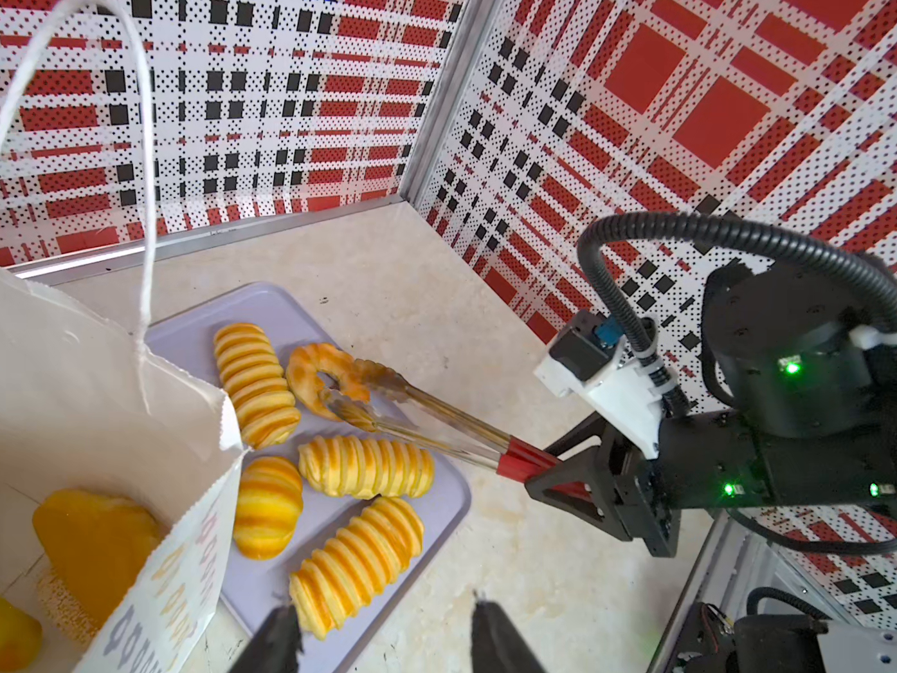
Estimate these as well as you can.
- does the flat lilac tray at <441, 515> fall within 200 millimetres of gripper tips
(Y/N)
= N
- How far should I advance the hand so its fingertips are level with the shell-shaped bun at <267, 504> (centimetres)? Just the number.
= 23.5
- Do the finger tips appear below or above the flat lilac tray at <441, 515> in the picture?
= below
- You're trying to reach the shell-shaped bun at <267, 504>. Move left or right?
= left
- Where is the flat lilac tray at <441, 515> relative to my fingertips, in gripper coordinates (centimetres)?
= 6.8 right, 25.3 down, 30.7 forward
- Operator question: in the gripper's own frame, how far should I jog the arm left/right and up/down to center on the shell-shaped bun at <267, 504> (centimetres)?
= 9.9 left, 17.3 down
